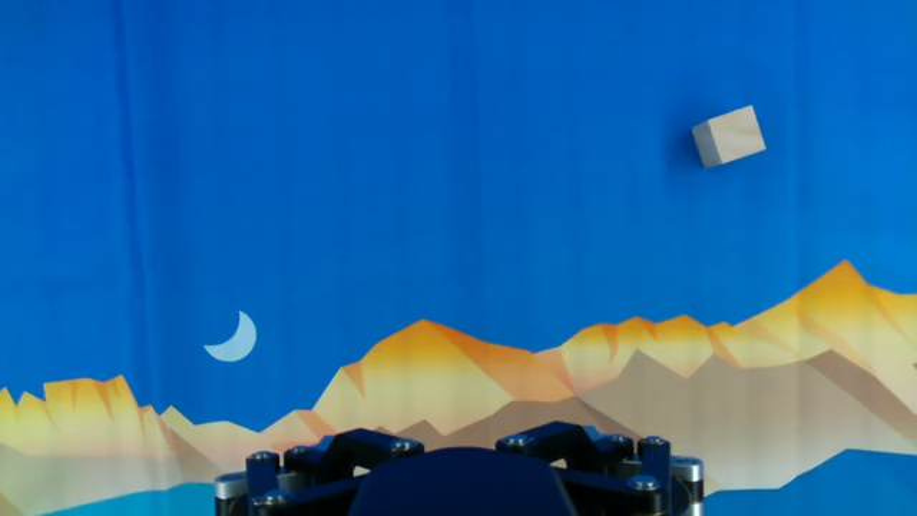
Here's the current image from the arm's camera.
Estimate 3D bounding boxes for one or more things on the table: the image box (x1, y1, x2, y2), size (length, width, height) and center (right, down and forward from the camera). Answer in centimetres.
1. wooden cube: [692, 106, 765, 168], [3.4, 3.0, 2.9], [17.9, -7.9, 43.5] cm

